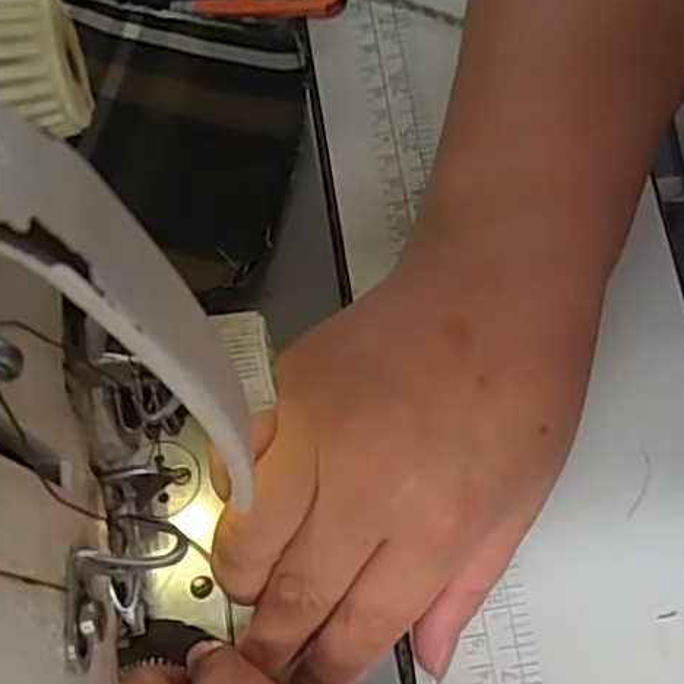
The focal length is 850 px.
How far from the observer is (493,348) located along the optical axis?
233 millimetres

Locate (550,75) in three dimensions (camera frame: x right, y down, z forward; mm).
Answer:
(64, -79, 271)

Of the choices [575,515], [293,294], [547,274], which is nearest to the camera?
[547,274]

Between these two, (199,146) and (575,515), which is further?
(199,146)

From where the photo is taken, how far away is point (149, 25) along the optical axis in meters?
0.35

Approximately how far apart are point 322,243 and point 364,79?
72mm

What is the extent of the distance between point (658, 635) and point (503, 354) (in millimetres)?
111

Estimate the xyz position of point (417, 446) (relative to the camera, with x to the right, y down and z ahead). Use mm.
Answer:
(20, 28, 219)

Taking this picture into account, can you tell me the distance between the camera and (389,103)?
0.34m

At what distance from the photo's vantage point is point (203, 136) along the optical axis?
0.34 meters

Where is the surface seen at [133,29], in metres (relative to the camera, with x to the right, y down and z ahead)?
(-0.079, -0.116, 0.353)

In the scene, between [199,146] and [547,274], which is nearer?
[547,274]

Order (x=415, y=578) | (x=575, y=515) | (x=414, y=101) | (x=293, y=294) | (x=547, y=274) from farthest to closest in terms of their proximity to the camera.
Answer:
(x=414, y=101)
(x=293, y=294)
(x=575, y=515)
(x=547, y=274)
(x=415, y=578)

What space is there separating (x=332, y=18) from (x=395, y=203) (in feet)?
0.27

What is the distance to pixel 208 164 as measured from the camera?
33.5 cm

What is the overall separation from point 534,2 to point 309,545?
0.18m

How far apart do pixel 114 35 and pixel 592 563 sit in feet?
0.88

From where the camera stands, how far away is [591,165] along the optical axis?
26.0 cm

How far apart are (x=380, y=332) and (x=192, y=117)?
14.5 cm

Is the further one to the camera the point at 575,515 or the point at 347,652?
the point at 575,515

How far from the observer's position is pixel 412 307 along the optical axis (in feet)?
0.80

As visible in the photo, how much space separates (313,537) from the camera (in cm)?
22.7

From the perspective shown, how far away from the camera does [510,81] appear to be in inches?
10.98
